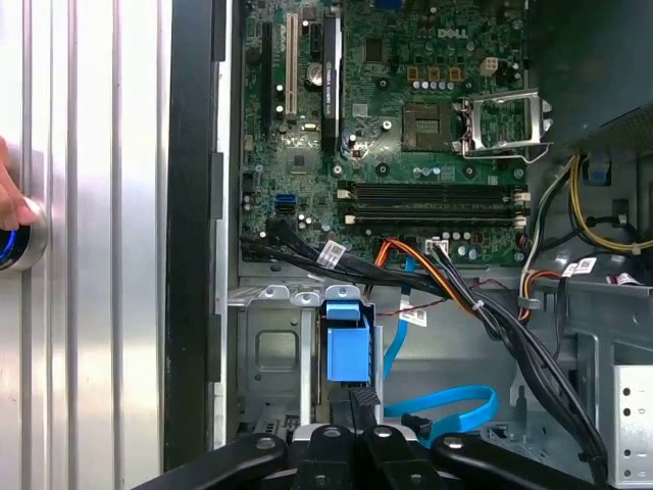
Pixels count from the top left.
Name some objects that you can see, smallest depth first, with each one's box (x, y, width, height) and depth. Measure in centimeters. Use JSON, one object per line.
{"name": "blue plastic latch", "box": [325, 301, 36, 21], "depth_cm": 19.6}
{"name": "blue plastic latch", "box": [328, 328, 42, 54], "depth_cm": 20.2}
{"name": "black cable bundle", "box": [243, 220, 364, 268], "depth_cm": 24.3}
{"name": "black RAM slot", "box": [321, 15, 22, 138], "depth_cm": 27.8}
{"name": "black RAM slot", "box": [347, 207, 167, 20], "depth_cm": 33.1}
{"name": "black RAM slot", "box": [353, 192, 157, 13], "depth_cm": 33.6}
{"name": "black RAM slot", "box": [260, 22, 12, 116], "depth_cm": 34.2}
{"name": "metal CPU socket bracket", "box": [454, 88, 99, 75], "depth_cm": 34.3}
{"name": "green computer motherboard", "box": [241, 0, 285, 265], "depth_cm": 34.7}

